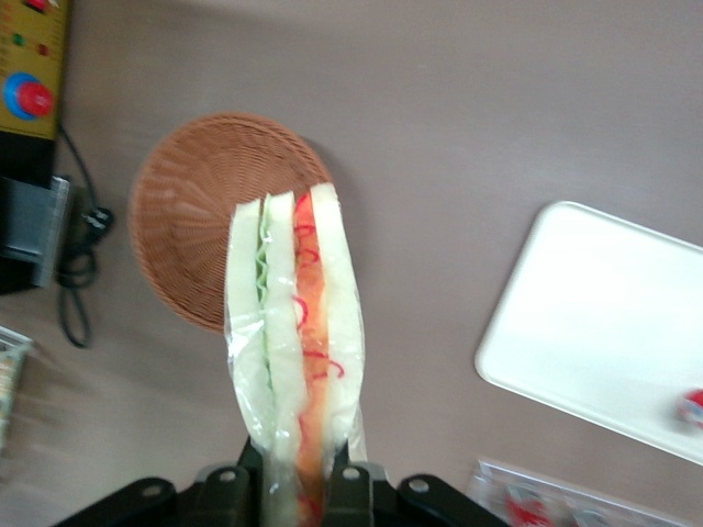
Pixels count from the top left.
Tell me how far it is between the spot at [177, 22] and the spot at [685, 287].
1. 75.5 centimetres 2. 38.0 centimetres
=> 1
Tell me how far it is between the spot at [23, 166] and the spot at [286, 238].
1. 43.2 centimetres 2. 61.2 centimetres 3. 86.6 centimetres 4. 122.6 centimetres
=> 2
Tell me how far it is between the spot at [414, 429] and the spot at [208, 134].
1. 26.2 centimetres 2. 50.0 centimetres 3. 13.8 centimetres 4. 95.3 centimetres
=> 2
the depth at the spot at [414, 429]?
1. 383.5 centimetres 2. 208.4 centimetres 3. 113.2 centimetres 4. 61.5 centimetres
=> 4
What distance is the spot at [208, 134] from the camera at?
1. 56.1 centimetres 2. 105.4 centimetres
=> 1
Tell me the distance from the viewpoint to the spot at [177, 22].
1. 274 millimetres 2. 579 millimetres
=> 2
